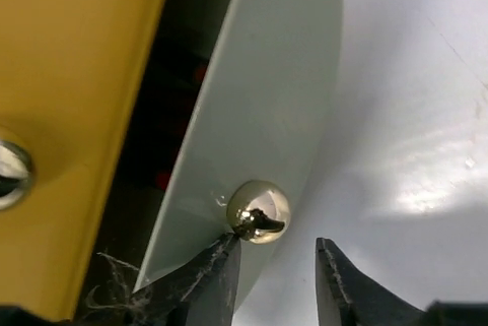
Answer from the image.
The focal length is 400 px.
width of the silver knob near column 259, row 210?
0.9 inches.
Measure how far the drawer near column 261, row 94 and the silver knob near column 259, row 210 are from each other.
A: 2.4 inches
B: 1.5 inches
B
